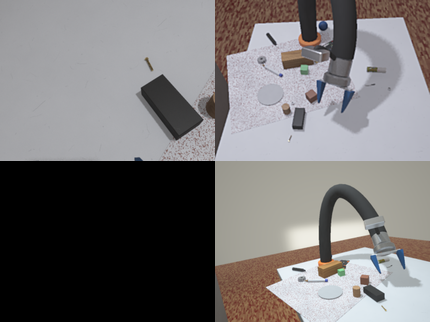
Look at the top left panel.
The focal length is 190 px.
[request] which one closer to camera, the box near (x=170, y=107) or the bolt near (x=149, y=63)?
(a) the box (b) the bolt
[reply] a
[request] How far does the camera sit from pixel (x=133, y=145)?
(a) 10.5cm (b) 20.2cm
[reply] b
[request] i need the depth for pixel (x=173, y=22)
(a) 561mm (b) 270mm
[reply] b
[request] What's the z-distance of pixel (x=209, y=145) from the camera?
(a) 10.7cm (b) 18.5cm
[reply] b
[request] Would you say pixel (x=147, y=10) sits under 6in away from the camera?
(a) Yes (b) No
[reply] b
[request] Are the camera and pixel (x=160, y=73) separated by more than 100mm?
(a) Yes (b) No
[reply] a
